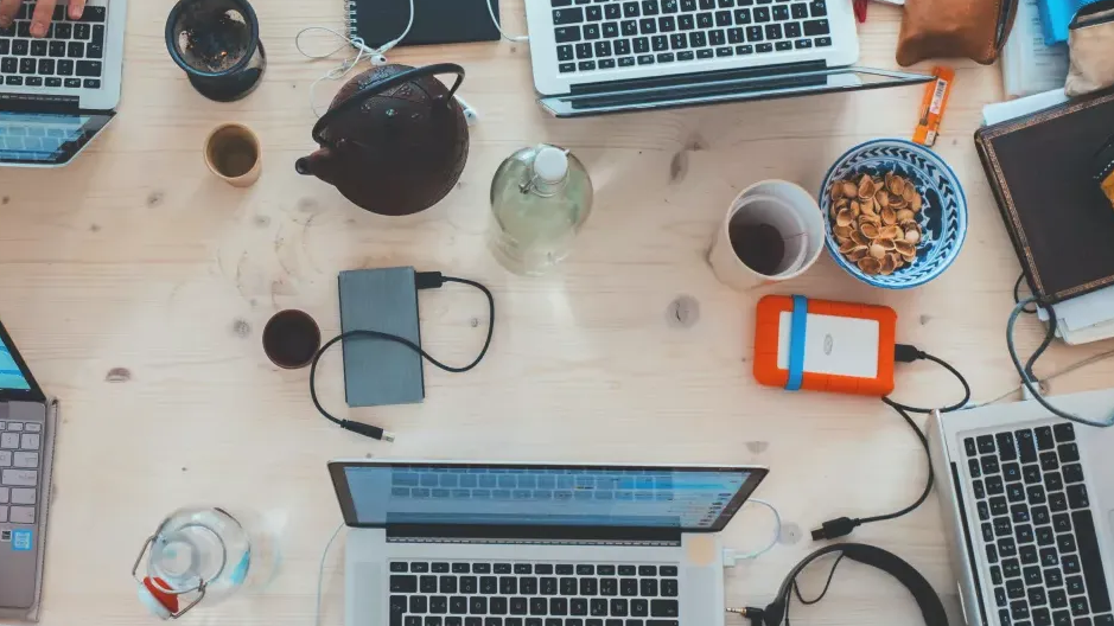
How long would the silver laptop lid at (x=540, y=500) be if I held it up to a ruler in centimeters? 35.2
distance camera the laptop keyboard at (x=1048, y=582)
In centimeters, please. 103.3
